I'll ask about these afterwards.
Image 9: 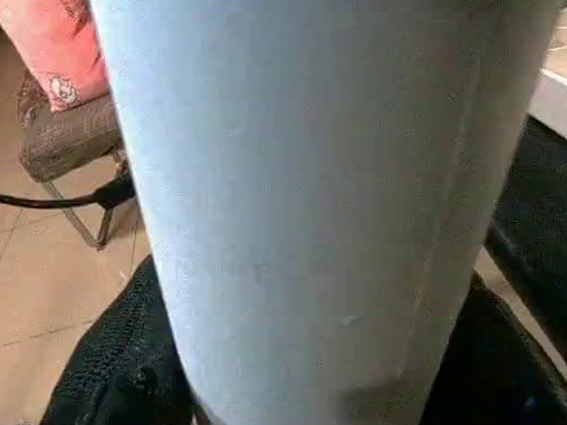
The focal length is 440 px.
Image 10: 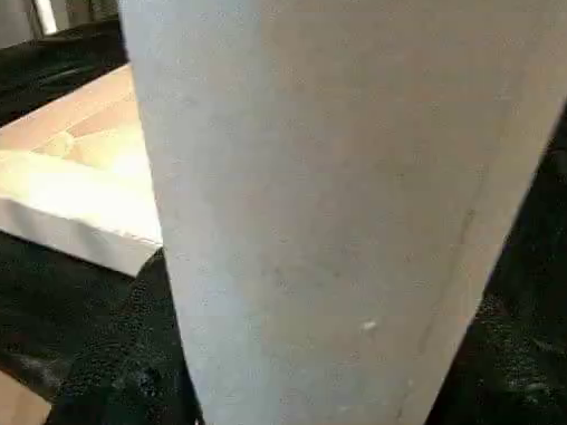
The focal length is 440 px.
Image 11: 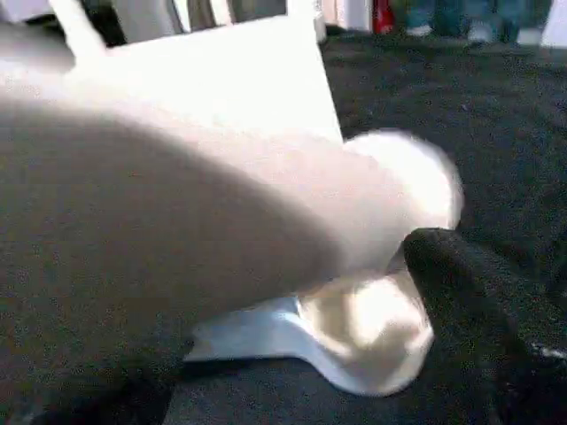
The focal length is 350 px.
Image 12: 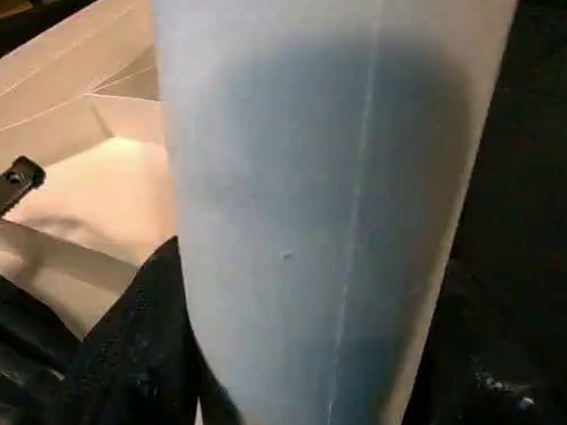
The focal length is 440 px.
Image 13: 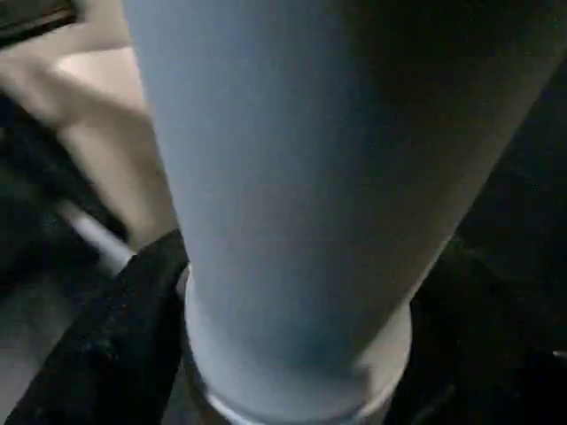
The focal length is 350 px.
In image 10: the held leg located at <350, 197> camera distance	4 centimeters
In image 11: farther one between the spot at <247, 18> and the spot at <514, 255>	The spot at <247, 18>
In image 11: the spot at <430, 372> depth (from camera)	16 centimeters
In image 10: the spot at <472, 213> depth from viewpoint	5 centimeters
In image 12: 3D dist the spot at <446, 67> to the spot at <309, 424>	5 centimeters
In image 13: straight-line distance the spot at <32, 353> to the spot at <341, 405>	15 centimeters
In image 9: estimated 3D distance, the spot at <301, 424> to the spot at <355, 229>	3 centimeters
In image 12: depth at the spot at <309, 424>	7 centimeters
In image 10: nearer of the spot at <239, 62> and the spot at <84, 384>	The spot at <239, 62>
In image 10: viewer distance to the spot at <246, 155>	4 centimeters
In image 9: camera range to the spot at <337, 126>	4 centimeters
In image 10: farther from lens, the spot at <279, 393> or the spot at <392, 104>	The spot at <279, 393>
